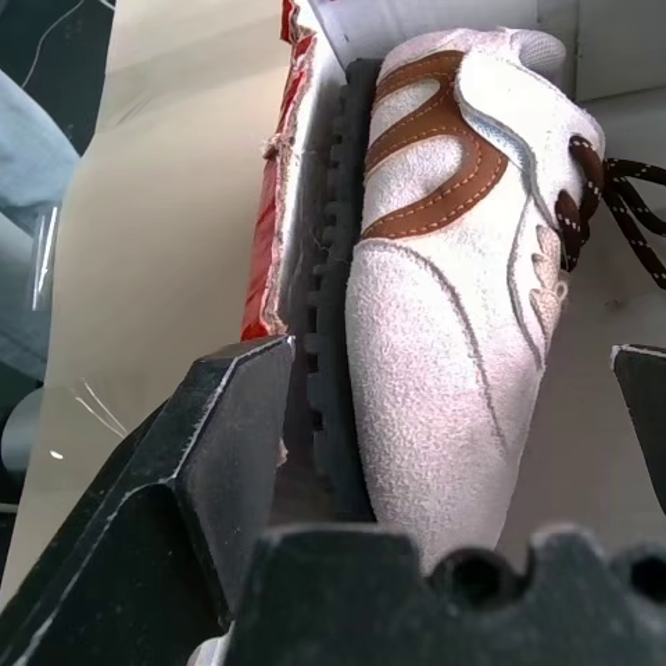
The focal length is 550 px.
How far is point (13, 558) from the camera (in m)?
0.199
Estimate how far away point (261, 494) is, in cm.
8.9
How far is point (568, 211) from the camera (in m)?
0.136
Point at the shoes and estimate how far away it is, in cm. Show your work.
Pixel: (459, 278)
Endpoints: (348, 279), (561, 309)
Size in the image = sqrt((561 - 348)^2 + (309 - 279)^2) = 215 px
Actual size ≈ 4.9 cm
Depth = focal length * actual size / size in the image = 550 * 4.9 / 215 = 12.5 cm
